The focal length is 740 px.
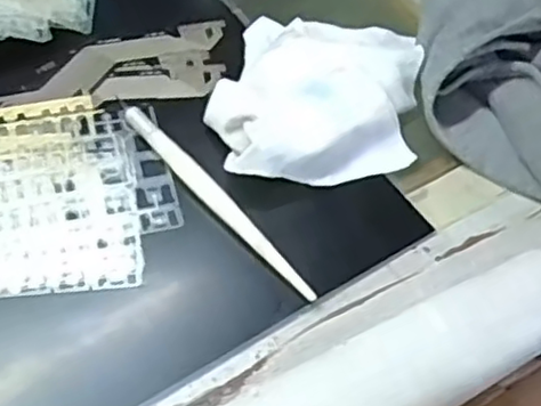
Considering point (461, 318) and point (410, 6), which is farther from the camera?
point (410, 6)

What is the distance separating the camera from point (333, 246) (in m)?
0.345

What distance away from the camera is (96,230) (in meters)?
0.335

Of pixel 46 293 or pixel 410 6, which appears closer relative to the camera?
pixel 46 293

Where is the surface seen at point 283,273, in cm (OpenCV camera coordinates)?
(0.6, 3.1, 32.8)

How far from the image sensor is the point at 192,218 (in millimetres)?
344

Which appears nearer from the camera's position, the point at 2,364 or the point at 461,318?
the point at 2,364

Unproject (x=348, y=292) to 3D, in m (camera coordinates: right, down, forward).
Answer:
(0.034, 0.040, 0.333)

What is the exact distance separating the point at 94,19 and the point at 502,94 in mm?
220

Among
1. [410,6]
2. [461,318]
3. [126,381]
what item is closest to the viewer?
[126,381]

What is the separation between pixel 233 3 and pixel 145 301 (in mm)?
197

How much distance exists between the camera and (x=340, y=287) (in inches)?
13.14

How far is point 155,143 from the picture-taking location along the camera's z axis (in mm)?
361

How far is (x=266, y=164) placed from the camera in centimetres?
34.0

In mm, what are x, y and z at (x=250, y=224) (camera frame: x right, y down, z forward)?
(-9, 10, 340)

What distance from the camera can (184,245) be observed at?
0.336 meters

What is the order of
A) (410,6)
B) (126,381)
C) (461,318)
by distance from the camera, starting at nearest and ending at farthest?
(126,381) < (461,318) < (410,6)

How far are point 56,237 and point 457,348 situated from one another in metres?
0.182

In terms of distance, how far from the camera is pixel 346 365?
310mm

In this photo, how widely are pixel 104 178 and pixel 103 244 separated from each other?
0.037 metres

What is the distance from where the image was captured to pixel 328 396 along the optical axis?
301mm

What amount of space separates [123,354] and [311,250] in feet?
0.312

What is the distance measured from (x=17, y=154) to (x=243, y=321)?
0.453 ft
